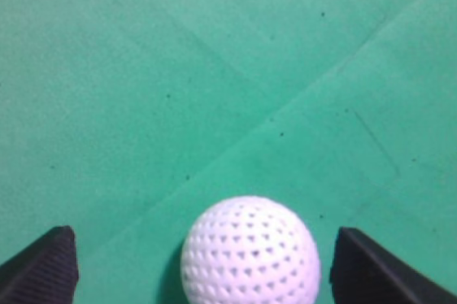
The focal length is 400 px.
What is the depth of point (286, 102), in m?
0.142
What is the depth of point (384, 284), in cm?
9.1
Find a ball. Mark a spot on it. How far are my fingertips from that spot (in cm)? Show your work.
Where the fingertips would meet: at (207, 257), depth ≈ 12.0 cm
Ball: at (250, 269), depth ≈ 9.8 cm
Forward = object depth − fingertip depth = 9.8 − 12.0 = -2.2 cm
Right of the fingertips ≈ 1.0 cm
Down from the fingertips ≈ -0.3 cm
Straight-line distance = √(forward² + right² + down²) = √((-2.2)² + 1.0² + (-0.3)²) = 2.4 cm
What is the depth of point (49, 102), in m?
0.126
